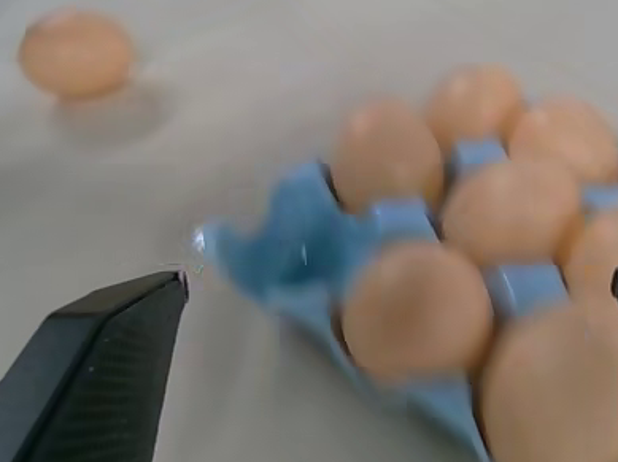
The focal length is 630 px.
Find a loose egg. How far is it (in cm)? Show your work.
Position in the image: (77, 53)
Edge pixels: (21, 67), (132, 43)
Apparent span = √((132 - 21)² + (67 - 43)²) = 114 px
Real span ≈ 5.2 cm
Depth = focal length · real span / apparent span = 630 · 5.2 / 114 = 28.7 cm
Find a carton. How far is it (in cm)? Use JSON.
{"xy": [289, 245], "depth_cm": 21.5}
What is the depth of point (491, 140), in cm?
23.3
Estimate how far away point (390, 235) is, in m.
0.20
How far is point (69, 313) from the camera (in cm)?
7.5
